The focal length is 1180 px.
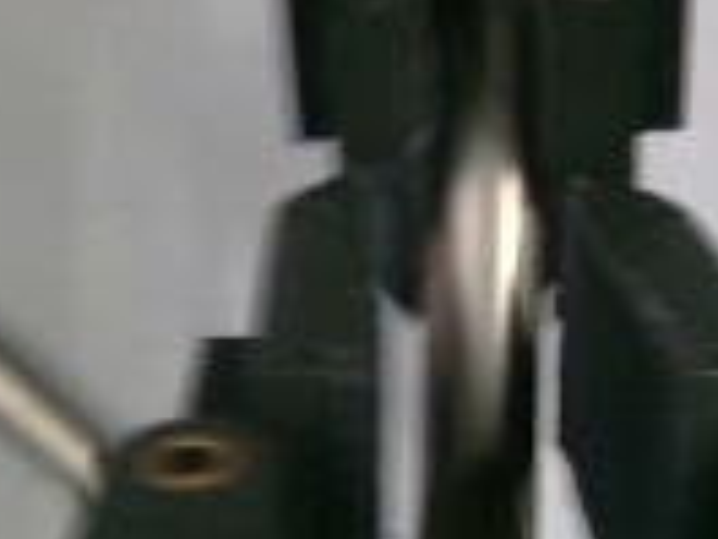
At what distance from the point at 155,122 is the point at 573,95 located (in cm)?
10.3

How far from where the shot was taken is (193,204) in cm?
17.7

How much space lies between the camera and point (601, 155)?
0.310 feet

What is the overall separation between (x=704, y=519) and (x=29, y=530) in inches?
4.44

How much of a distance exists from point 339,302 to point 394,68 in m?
0.02

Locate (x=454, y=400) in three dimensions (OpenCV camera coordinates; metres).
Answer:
(0.007, 0.010, 0.093)

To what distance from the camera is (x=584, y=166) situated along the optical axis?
0.312ft

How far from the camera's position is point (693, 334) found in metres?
0.07

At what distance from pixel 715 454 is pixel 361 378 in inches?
0.86

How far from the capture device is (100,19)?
18.9 cm

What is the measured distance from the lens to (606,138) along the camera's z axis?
0.09 meters

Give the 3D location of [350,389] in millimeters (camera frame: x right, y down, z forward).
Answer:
(0, 7, 73)

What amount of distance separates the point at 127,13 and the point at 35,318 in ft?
0.17

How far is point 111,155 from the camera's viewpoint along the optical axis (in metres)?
0.18

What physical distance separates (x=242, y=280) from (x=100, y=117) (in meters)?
0.04

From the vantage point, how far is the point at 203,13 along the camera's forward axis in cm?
18.9

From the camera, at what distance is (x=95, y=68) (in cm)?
18.6

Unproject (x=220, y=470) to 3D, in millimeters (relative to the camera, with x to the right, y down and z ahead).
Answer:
(-8, 11, 68)
